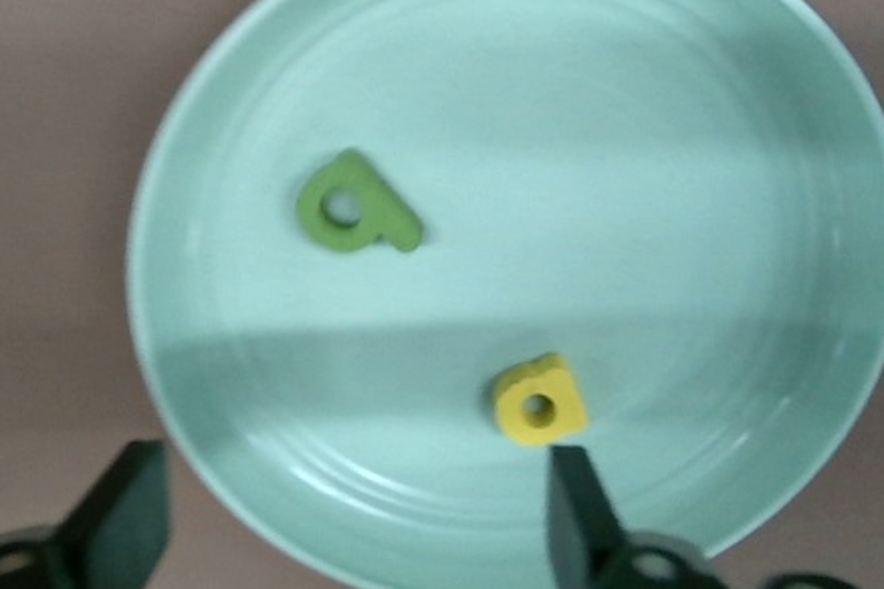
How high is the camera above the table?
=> 20.6 cm
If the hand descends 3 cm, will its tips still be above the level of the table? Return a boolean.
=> true
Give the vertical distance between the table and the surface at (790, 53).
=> 1.9 cm
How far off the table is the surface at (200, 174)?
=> 1.5 cm
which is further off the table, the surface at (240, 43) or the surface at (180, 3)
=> the surface at (240, 43)
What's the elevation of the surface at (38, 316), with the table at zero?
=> 0.0 cm
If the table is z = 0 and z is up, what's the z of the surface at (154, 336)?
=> 2.4 cm
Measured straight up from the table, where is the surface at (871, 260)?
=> 2.1 cm
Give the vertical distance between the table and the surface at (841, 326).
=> 1.8 cm
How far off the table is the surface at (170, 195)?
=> 2.1 cm
